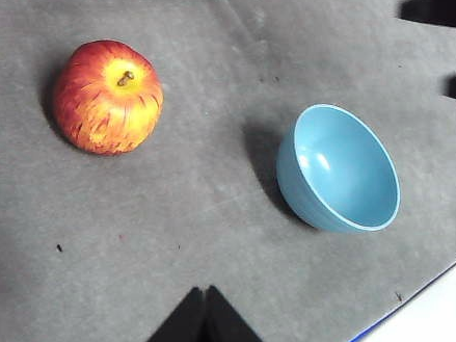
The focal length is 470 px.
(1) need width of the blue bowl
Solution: 11.6 centimetres
